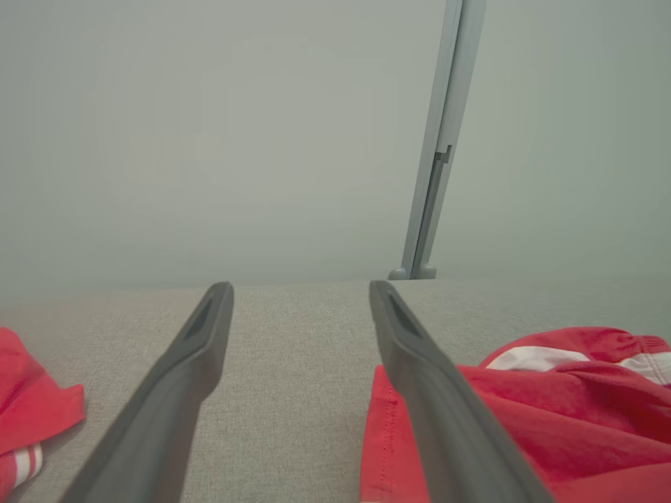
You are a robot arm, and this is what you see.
Q: Check whether the distance from the camera to pixel (583,300) exceeds 300 mm.
(a) No (b) Yes
A: b
Q: How far is it from pixel (140,149) over to pixel (583,300)?
(a) 409 mm (b) 702 mm
A: b
Q: ok so pixel (147,256) and pixel (443,291), which one is further away from the camera in this shot
(a) pixel (147,256) (b) pixel (443,291)
A: a
Q: What is the Euclidean distance between pixel (443,291) and pixel (502,283)?
(a) 871 mm (b) 201 mm (c) 418 mm (d) 96 mm
A: d
